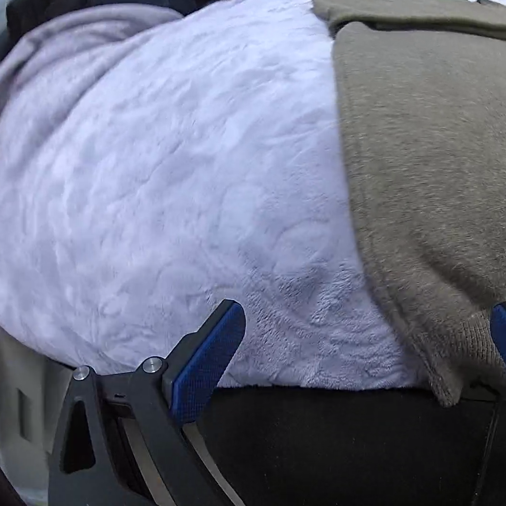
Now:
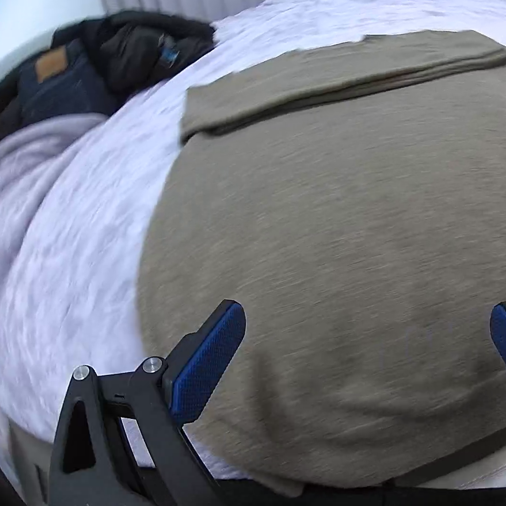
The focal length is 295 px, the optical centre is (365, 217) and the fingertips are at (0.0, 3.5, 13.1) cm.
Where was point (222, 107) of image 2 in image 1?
[370, 10]
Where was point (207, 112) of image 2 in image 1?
[355, 9]
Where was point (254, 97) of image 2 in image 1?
[402, 10]
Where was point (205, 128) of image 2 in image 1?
[362, 19]
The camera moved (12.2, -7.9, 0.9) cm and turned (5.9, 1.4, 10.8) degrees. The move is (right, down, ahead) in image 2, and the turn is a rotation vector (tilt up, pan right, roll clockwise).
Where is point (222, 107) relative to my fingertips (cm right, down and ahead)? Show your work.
In image 1: (370, 10)
Lens distortion: too large to triangulate
Depth ≈ 27.3 cm
Right of the camera ≈ -15.3 cm
Down from the camera ≈ -11.8 cm
From the fingertips = (right, down, depth) - fingertips = (-15.3, -11.8, 27.3) - (0.0, 3.5, 13.1) = (-15.3, -15.3, 14.2) cm
Between the fingers? no
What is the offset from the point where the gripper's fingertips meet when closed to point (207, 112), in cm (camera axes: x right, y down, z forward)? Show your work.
In image 1: (355, 9)
Lens distortion: too large to triangulate
Depth ≈ 27.3 cm
Right of the camera ≈ -17.2 cm
Down from the camera ≈ -11.5 cm
From the fingertips = (right, down, depth) - fingertips = (-17.2, -11.5, 27.3) - (0.0, 3.5, 13.1) = (-17.2, -15.0, 14.2) cm
Between the fingers? no
